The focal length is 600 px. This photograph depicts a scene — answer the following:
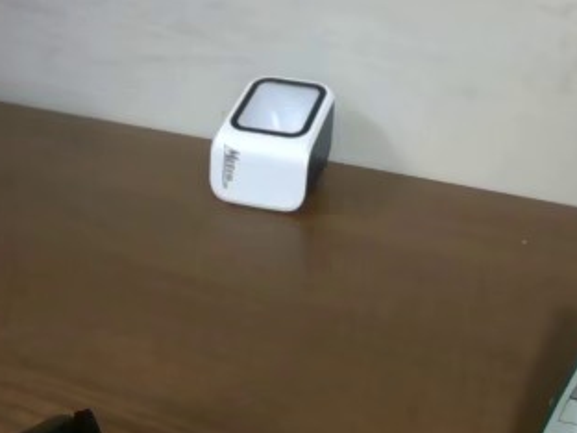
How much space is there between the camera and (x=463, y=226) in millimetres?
532

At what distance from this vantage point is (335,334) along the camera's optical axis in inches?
15.57

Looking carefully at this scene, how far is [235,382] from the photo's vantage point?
1.173 ft

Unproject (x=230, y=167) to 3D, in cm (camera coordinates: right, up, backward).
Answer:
(-4.8, 4.3, -54.6)

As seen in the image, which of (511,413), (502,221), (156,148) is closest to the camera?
(511,413)

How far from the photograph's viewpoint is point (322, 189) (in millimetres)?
596

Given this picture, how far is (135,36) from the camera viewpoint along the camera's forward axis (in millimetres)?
699

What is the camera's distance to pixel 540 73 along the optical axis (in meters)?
0.54

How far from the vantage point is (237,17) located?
641mm

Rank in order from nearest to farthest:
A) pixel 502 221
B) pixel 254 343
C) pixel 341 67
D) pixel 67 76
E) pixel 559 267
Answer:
pixel 254 343 → pixel 559 267 → pixel 502 221 → pixel 341 67 → pixel 67 76

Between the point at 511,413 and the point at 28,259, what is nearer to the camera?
the point at 511,413

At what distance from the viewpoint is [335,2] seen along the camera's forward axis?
593 mm

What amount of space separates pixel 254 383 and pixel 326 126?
0.29 metres

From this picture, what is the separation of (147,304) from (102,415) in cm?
10.1

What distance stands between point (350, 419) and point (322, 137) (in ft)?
0.99

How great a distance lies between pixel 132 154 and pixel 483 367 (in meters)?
0.45

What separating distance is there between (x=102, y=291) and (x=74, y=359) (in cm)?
7.2

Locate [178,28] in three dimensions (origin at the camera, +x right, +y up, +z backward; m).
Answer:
(-0.114, 0.200, -0.673)

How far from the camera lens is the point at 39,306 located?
42.5 cm

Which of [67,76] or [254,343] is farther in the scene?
[67,76]

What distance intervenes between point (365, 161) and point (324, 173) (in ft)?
0.16

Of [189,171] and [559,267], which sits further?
[189,171]

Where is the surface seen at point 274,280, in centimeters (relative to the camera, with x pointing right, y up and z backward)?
(-0.8, -4.8, -45.3)
